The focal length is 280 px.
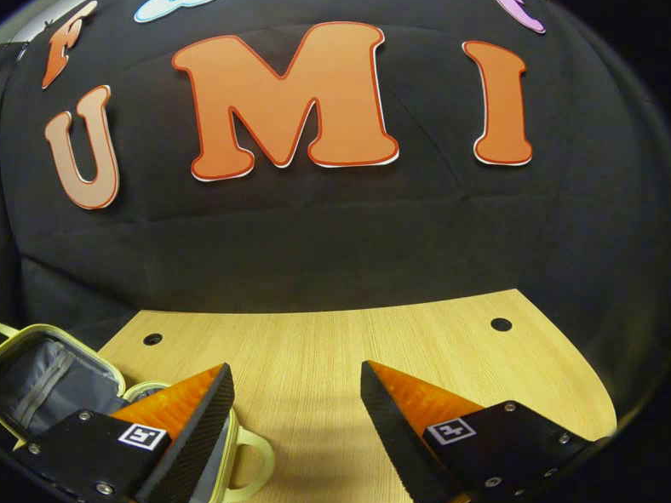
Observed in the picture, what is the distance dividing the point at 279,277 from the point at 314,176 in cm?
25.3

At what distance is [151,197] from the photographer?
1.449 ft

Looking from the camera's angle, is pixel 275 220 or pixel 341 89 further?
pixel 275 220

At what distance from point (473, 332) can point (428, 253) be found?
23.0 cm

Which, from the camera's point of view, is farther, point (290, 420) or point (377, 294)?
point (377, 294)

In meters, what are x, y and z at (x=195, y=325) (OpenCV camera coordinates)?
(-0.338, 0.211, 0.589)

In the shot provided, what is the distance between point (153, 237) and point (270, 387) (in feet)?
1.383

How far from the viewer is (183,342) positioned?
528 mm

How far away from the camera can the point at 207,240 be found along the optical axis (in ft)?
1.654

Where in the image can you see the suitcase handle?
(257,463)

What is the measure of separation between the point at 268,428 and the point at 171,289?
1.427 feet

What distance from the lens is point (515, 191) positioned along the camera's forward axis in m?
0.479

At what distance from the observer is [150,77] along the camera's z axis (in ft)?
1.050

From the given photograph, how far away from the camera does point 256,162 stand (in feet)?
1.404

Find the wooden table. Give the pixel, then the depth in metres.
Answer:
(320, 344), 0.541 metres

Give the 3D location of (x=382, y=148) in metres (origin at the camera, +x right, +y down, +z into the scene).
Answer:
(0.085, -0.193, 0.426)

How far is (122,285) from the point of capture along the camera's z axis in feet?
1.818

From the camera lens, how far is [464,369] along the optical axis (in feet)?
1.444
